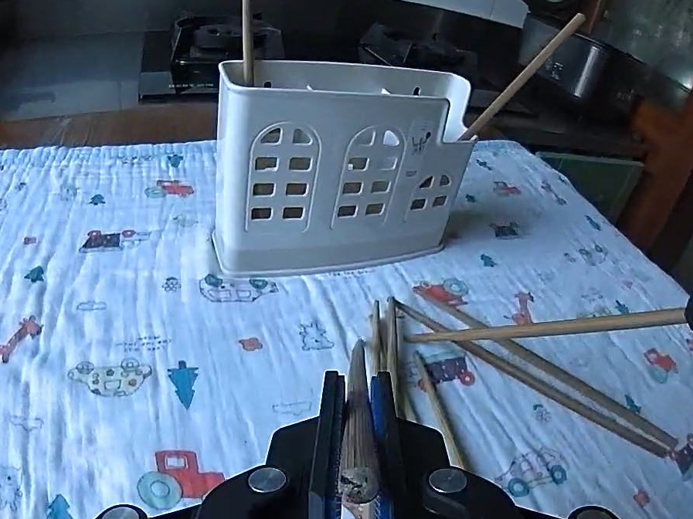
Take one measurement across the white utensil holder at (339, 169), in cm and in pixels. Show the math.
Actual size ≈ 15.6 cm
Opposite edges: (339, 269), (347, 64)
Apparent size = √((347 − 339)² + (269 − 64)²) = 205 px
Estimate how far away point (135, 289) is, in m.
0.31
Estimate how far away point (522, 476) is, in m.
0.25
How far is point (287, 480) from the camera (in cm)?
7.4
